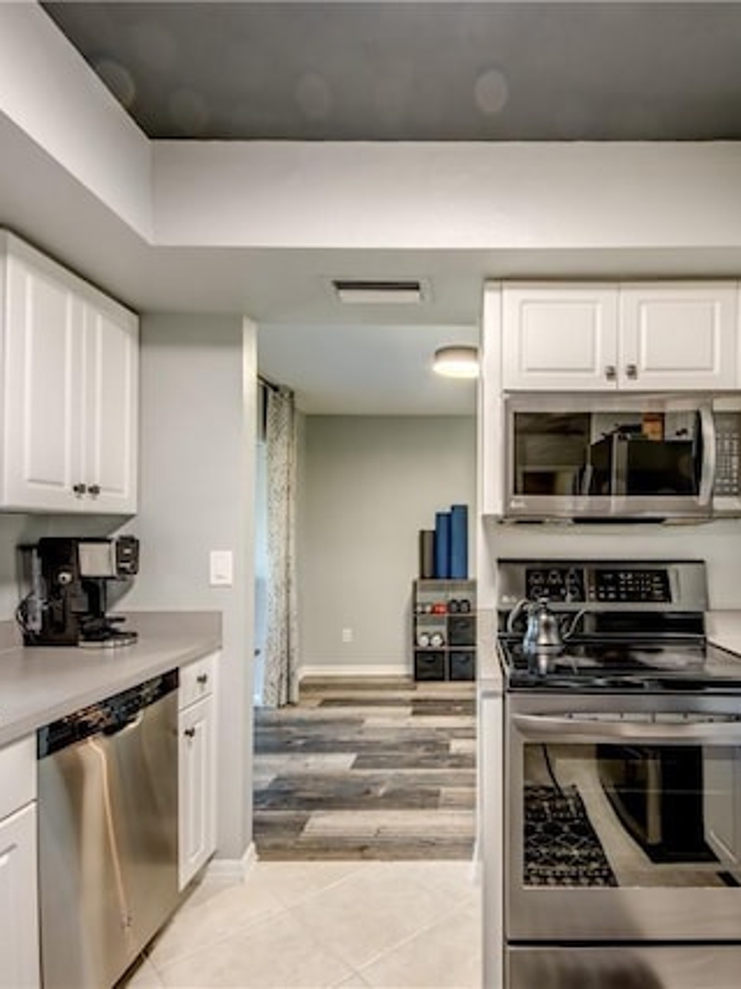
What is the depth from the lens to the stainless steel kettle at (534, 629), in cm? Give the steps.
Edge pixels: (504, 630), (562, 630)
True span parallel to the image plane ≈ 18.3 cm
Span in the image = 562 - 504 = 58 px
Focal length ≈ 700 px
Distance from the camera = focal length × true span / span in the image = 700 × 18.3 / 58 = 220.9 cm
